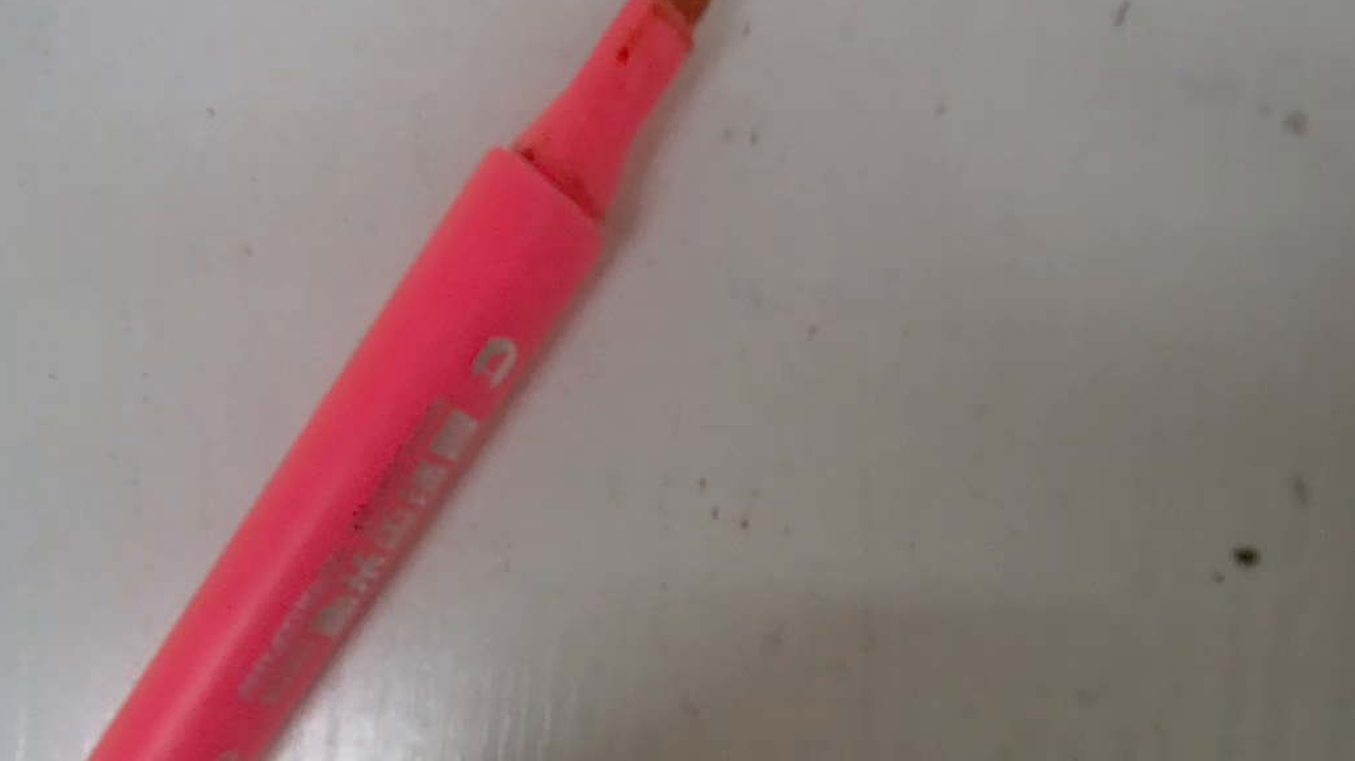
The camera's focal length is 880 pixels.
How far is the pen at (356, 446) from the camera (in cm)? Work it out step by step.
True size ≈ 1.6 cm
Edge pixels: (311, 416), (441, 503)
Size in the image = sqrt((441 - 311)^2 + (503 - 416)^2) = 156 px
Distance = focal length * true size / size in the image = 880 * 1.6 / 156 = 9.0 cm
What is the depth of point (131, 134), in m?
0.100
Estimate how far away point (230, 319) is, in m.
0.100
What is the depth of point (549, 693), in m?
0.099
